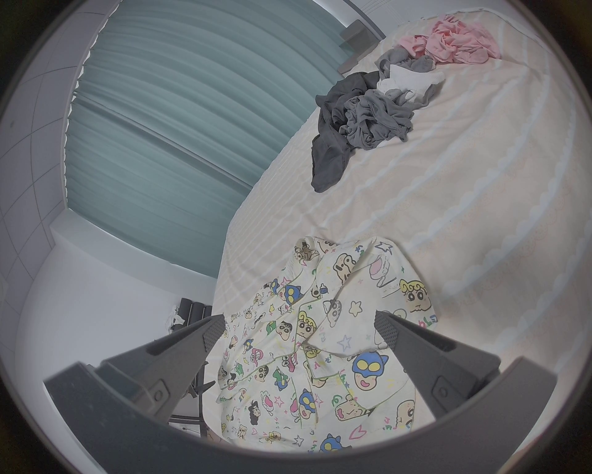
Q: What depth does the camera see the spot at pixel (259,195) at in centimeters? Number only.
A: 94.7
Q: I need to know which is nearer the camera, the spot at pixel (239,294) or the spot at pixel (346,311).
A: spot at pixel (346,311)
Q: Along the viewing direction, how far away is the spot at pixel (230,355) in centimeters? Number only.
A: 42.3
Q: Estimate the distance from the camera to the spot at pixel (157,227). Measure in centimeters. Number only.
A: 155.3
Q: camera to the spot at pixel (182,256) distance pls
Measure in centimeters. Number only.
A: 190.9
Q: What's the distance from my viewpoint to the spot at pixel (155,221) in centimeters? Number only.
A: 149.9
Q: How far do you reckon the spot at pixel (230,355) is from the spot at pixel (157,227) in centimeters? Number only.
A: 191.9
